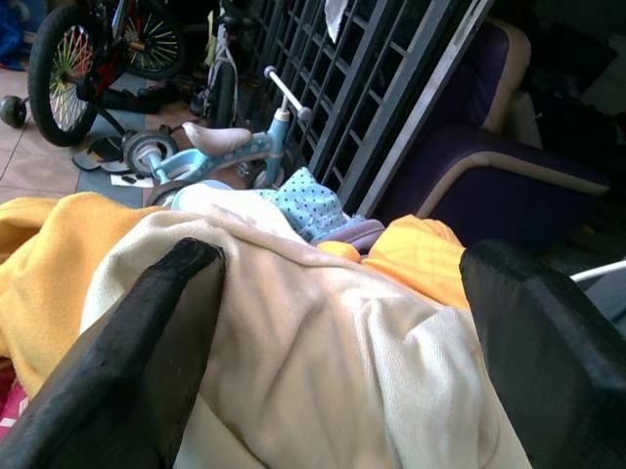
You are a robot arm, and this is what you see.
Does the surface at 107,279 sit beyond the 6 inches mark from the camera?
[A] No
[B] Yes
A
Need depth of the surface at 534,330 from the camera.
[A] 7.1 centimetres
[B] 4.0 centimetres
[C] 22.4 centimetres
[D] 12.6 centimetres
A
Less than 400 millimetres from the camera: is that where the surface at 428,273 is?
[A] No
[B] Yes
B
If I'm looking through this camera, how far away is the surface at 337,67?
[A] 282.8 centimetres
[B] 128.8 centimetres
B
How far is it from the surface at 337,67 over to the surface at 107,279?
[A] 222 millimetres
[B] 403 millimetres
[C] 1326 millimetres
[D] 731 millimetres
C
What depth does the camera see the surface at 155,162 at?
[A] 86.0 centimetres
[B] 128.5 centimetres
B
